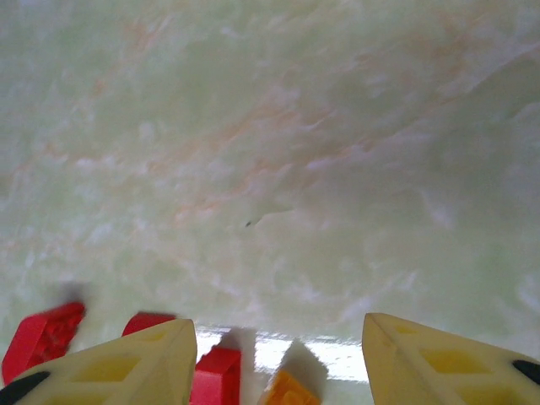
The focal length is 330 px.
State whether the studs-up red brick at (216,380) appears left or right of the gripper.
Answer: left
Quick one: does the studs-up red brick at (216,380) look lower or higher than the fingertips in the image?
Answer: lower
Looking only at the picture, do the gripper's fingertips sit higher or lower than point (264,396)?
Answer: higher
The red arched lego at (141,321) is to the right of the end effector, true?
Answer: no
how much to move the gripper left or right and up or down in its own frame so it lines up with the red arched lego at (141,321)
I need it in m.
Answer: 0.092 to the left; 0.096 down
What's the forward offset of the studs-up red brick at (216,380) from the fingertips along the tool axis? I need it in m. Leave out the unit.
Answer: 0.055
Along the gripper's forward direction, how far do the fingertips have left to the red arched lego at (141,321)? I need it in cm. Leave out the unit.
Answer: 10.1
